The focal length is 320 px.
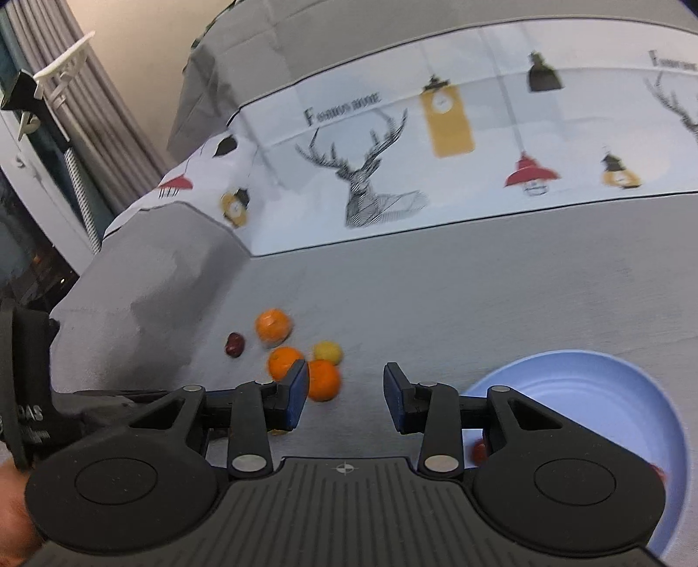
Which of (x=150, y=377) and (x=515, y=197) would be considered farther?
(x=515, y=197)

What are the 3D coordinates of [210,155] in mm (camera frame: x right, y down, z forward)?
(-250, -256, 529)

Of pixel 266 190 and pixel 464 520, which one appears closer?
pixel 464 520

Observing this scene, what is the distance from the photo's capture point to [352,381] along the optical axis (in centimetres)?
28.9

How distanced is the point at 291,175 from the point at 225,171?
11.6 cm

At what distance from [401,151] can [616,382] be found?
1.351 feet

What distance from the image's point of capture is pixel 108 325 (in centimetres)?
28.0

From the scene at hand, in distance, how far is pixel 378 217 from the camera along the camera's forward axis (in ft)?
1.461

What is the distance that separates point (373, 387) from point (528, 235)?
0.236 m

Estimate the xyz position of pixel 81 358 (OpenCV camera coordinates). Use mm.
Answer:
(-269, 66, 246)

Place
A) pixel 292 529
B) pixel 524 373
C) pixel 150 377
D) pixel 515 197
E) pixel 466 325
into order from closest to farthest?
1. pixel 292 529
2. pixel 524 373
3. pixel 466 325
4. pixel 150 377
5. pixel 515 197

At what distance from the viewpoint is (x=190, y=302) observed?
387 millimetres

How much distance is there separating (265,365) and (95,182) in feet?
2.433

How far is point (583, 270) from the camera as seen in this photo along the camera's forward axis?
0.257m

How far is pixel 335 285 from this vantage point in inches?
15.37

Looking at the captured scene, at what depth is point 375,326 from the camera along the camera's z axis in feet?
1.062

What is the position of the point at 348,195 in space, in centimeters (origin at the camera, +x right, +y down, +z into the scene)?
(0.4, -15.1, 49.0)

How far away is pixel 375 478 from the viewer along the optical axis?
55mm

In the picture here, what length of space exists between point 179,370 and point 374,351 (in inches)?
9.70

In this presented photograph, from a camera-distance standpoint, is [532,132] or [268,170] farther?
[268,170]

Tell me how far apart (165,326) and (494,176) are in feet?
1.521

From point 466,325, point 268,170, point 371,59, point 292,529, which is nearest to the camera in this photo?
point 292,529

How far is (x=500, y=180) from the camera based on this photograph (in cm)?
38.6
